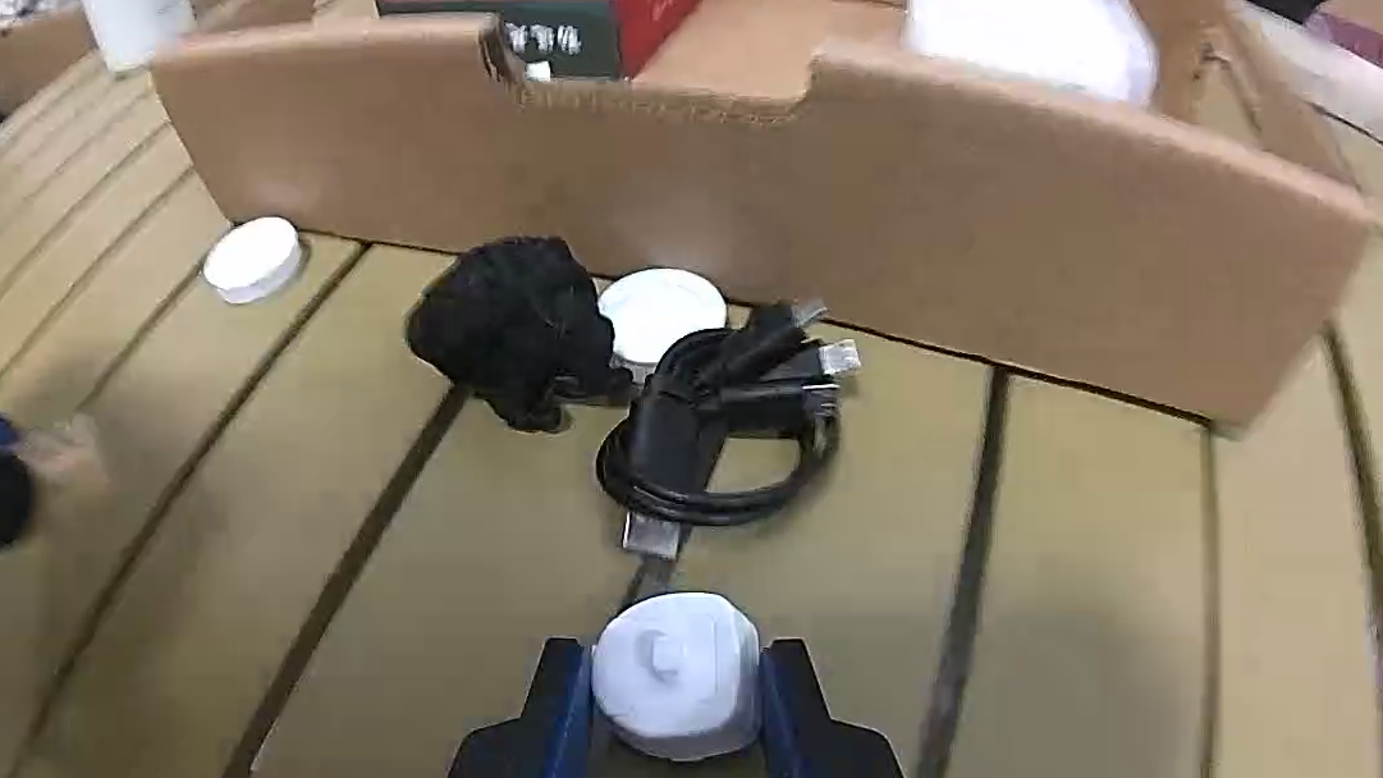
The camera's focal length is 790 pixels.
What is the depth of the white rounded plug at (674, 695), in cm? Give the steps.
Real span ≈ 2.7 cm
Endpoints: (672, 761), (678, 593)
Span in pixels = √((678 − 672)² + (761 − 593)²) = 168 px
Depth = focal length × real span ÷ span in pixels = 790 × 2.7 ÷ 168 = 12.7 cm
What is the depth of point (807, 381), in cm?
15.8
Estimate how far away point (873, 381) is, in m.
0.175
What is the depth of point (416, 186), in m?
0.189
